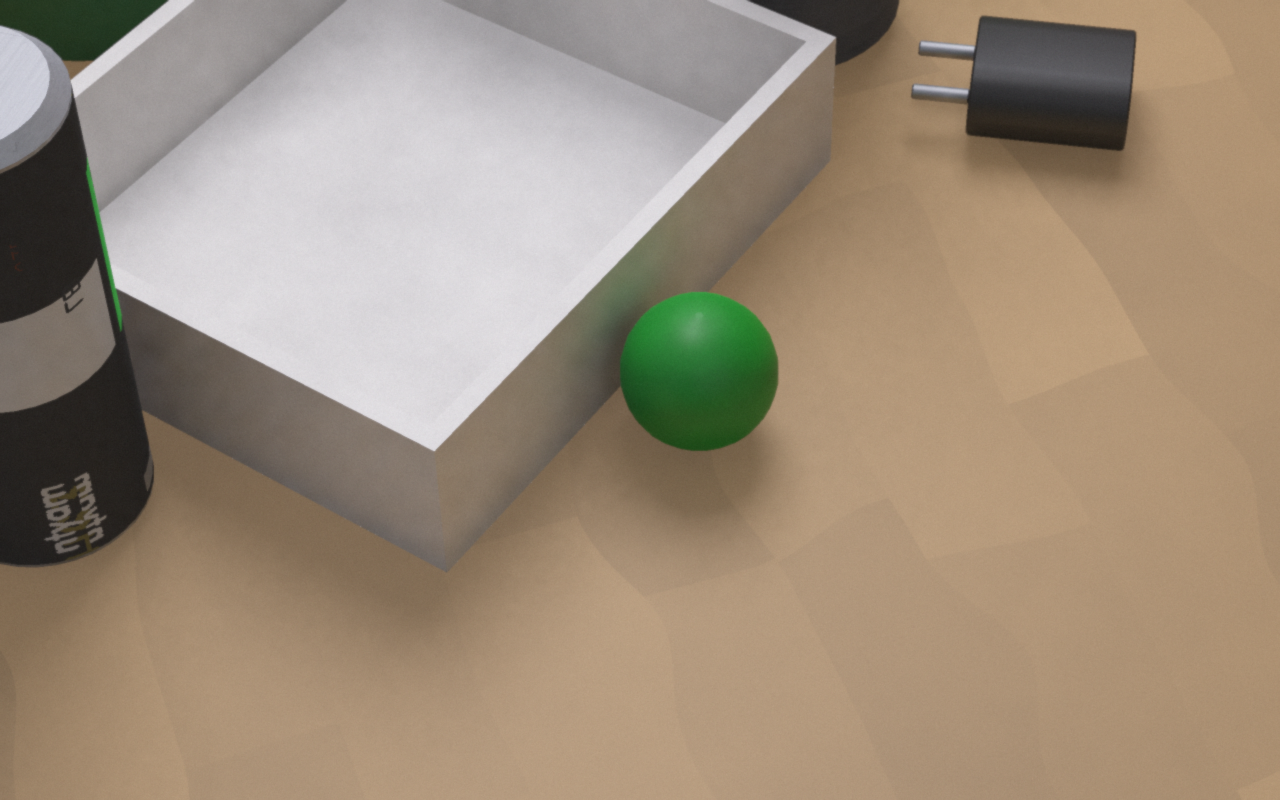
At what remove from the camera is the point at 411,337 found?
0.733 meters

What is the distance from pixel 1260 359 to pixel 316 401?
24.6 cm

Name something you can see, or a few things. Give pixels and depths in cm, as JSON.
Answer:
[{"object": "charger", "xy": [1042, 82], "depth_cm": 76.8}]

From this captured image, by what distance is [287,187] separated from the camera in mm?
773

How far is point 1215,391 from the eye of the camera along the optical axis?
719mm

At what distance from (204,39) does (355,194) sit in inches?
2.39

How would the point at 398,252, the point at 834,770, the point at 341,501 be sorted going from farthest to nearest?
the point at 398,252, the point at 341,501, the point at 834,770

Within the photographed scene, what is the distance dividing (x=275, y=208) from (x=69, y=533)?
0.132 m

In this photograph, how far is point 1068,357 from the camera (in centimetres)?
72.8

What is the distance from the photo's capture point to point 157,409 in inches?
28.16

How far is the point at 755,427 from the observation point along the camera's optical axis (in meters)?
0.699

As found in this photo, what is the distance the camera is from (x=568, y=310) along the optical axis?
680mm

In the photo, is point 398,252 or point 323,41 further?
point 323,41

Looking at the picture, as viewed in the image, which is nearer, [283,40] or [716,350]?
[716,350]

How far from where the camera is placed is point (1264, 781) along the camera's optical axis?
2.087 feet

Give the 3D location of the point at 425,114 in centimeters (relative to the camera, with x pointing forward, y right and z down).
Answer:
(79.3, -6.1, -8.1)

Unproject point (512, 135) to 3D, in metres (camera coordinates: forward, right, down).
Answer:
(0.786, -0.036, -0.074)

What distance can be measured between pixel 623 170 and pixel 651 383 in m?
0.110
